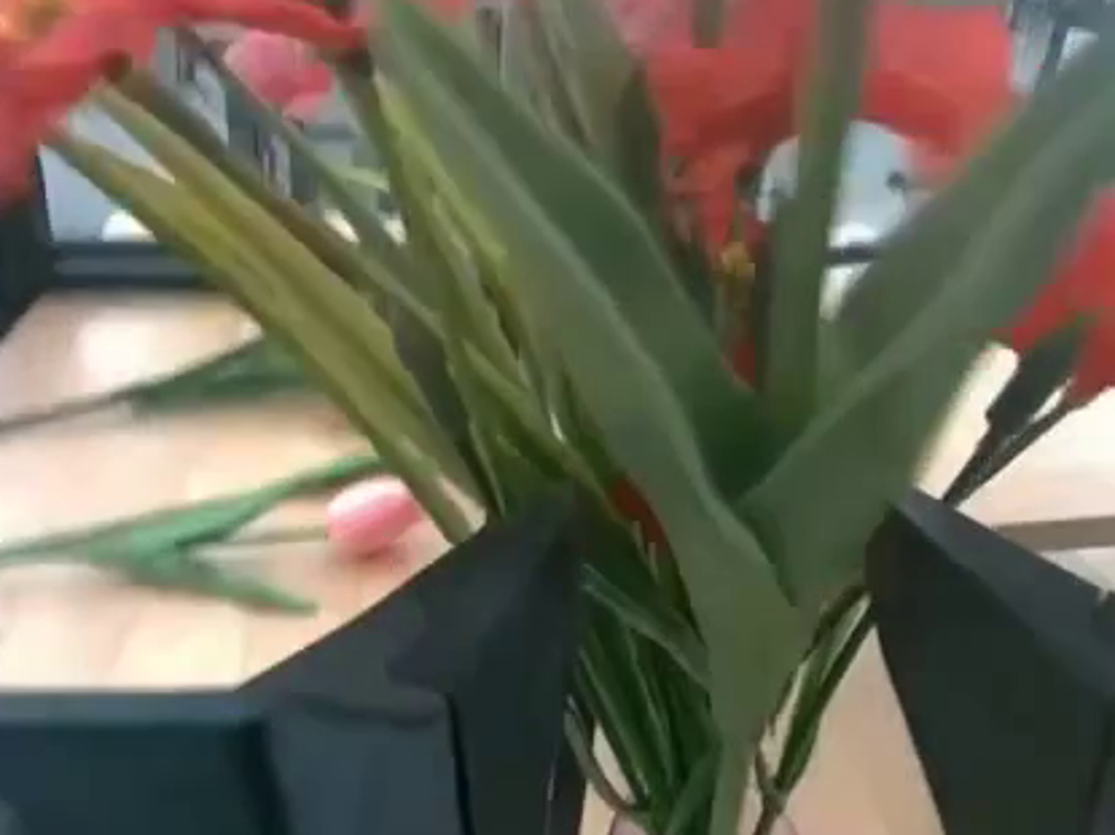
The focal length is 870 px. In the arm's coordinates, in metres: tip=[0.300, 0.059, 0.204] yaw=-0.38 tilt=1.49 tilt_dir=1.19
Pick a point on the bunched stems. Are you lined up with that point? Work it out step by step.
Bunched stems: pixel (759, 543)
Going straight down, the gripper lands at: (728, 522)
Gap right in the picture ≈ 0.002 m
Gap up in the picture ≈ -0.010 m
Picture right, in the arm's axes = (cos(yaw), sin(yaw)) = (cos(-0.38), sin(-0.38)) = (0.929, -0.371)
Picture up, in the arm's axes = (-sin(yaw), cos(yaw)) = (0.371, 0.929)
Move = gap right · picture right + gap up · picture up = 0.002 · (0.929, -0.371) + (-0.010) · (0.371, 0.929) = (-0.002, -0.010) m
Goal = tip + move = (0.300, 0.059) + (-0.002, -0.010) = (0.298, 0.049) m
Distance to move = √((-0.002)² + (-0.010)²) = 0.010 m
Lined up (within 0.02 m)? 0.010 < 0.02, so yes
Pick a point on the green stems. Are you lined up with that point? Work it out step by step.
Green stems: pixel (713, 479)
Going straight down, the gripper lands at: (728, 522)
Gap right in the picture ≈ -0.004 m
Gap up in the picture ≈ -0.009 m (measured in the arm's xy plane; from this camera angle, the point appears above the landing spot)
Picture right, in the arm's axes = (cos(yaw), sin(yaw)) = (cos(-0.38), sin(-0.38)) = (0.929, -0.371)
Picture up, in the arm's axes = (-sin(yaw), cos(yaw)) = (0.371, 0.929)
Move = gap right · picture right + gap up · picture up = -0.004 · (0.929, -0.371) + (-0.009) · (0.371, 0.929) = (-0.007, -0.007) m
Goal = tip + move = (0.300, 0.059) + (-0.007, -0.007) = (0.293, 0.052) m
Distance to move = √((-0.007)² + (-0.007)²) = 0.010 m
Lined up (within 0.02 m)? 0.010 < 0.02, so yes
